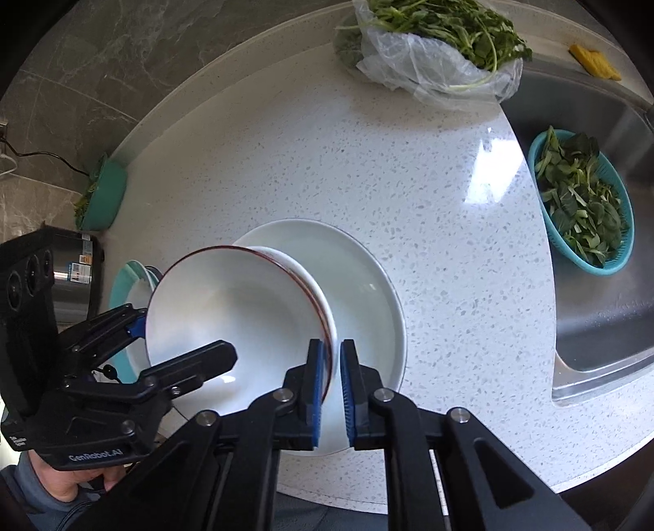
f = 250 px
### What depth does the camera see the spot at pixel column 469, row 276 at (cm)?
16.1cm

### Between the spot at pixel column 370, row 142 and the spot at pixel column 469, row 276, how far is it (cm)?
14.2cm

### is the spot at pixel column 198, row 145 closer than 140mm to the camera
no

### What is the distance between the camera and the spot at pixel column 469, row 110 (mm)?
161mm

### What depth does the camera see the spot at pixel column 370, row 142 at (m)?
0.199m

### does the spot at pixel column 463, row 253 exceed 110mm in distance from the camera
yes

